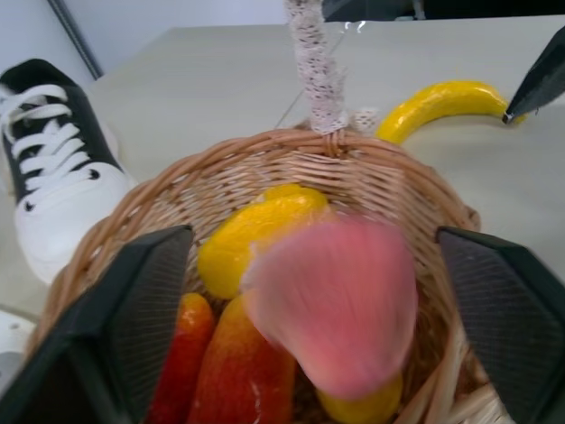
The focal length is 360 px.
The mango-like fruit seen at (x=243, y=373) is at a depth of 6.0 in.
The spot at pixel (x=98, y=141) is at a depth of 12.3 in.
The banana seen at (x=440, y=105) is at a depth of 13.3 in.
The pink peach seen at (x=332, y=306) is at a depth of 5.0 in.
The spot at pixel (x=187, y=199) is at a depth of 8.8 in.
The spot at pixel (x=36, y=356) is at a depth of 2.2 in.
